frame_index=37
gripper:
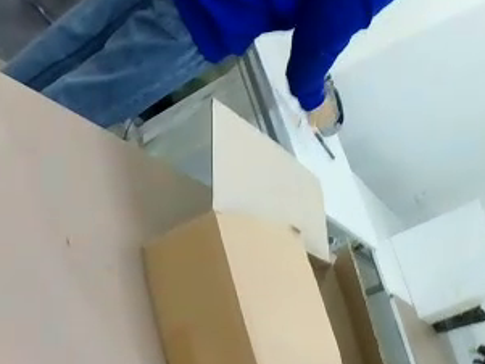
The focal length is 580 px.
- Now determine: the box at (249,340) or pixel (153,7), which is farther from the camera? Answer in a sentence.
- Between pixel (153,7) and the box at (249,340), the one that lies farther from the camera is pixel (153,7).
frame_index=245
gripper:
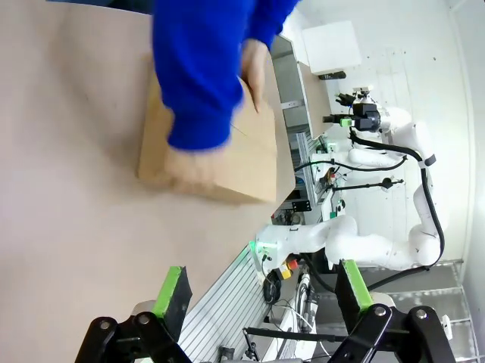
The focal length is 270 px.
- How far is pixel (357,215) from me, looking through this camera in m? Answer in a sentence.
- The image puts pixel (357,215) at a depth of 3.53 metres.
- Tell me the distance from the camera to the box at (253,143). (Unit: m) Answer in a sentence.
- The distance from the camera to the box at (253,143) comes out to 0.61 metres.
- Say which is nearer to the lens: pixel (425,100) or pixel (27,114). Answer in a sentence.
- Weighing pixel (425,100) against pixel (27,114) for camera distance, the nearer is pixel (27,114).
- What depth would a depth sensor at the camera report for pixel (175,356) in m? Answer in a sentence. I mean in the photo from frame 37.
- The distance between the lens and pixel (175,356) is 0.56 metres.
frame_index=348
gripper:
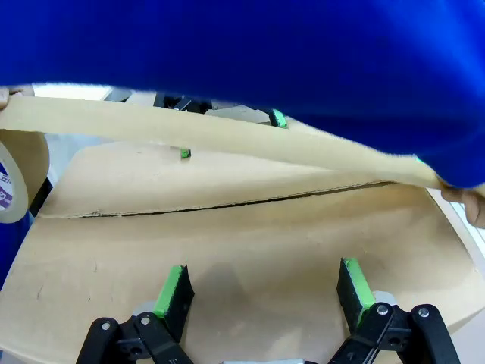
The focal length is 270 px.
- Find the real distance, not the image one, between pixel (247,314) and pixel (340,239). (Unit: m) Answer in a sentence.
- Going straight from pixel (247,314) to pixel (340,239) covers 0.08 metres.
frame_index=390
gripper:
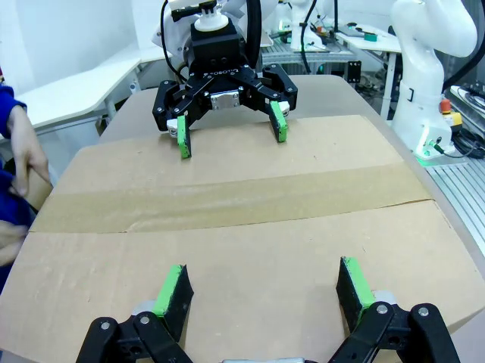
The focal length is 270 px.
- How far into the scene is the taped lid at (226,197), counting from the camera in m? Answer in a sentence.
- Seen from the camera, the taped lid at (226,197) lies at a depth of 0.21 metres.
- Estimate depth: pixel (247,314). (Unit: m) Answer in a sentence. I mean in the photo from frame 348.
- The range from the camera to pixel (247,314) is 0.14 metres.
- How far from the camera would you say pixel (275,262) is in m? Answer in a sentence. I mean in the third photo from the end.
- Pixel (275,262) appears at a camera distance of 1.08 metres.
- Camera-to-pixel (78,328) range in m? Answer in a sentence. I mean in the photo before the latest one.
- The distance between the lens and pixel (78,328) is 0.13 metres.
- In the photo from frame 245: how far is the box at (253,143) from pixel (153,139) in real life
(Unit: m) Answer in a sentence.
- The segment joining pixel (153,139) and the box at (253,143) has a length of 0.25 metres.
